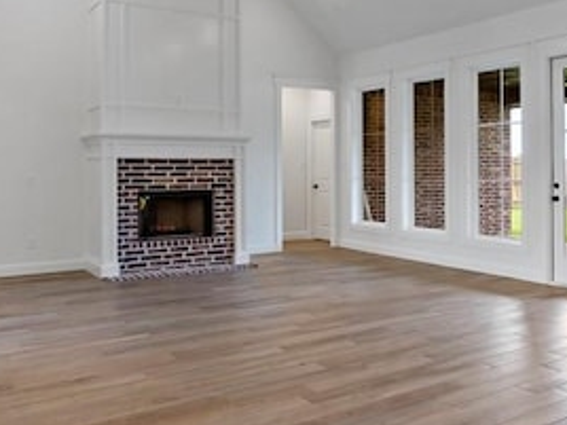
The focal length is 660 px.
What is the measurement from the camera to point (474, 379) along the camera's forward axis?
3645mm

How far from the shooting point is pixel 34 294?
6.63 metres

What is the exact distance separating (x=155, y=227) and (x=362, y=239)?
113 inches

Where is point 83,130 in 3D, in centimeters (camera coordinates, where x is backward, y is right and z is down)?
(-796, -221, -97)

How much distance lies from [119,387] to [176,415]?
58cm

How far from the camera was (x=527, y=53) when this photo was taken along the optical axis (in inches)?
252

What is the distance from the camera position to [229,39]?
7.94 m

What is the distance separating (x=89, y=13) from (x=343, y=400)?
5979mm

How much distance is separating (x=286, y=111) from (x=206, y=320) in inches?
238

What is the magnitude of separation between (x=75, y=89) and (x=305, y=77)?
9.89 feet

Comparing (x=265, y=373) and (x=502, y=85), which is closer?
(x=265, y=373)

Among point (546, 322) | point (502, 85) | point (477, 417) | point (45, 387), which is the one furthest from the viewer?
point (502, 85)

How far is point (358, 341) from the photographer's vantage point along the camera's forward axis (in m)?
4.53

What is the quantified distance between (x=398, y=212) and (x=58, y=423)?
5.78 metres

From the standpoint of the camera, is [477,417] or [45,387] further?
[45,387]

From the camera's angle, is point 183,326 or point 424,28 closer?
point 183,326

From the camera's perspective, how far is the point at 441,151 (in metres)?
7.92

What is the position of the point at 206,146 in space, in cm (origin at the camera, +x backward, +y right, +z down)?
(-786, -85, -78)

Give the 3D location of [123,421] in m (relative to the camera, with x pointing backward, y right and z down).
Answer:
(-3.39, -0.72, 0.98)

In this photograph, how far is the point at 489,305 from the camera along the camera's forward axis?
215 inches

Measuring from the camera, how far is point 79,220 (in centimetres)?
810

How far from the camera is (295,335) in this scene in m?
4.79

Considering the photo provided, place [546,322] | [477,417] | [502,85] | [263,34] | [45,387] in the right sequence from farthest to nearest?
[263,34]
[502,85]
[546,322]
[45,387]
[477,417]
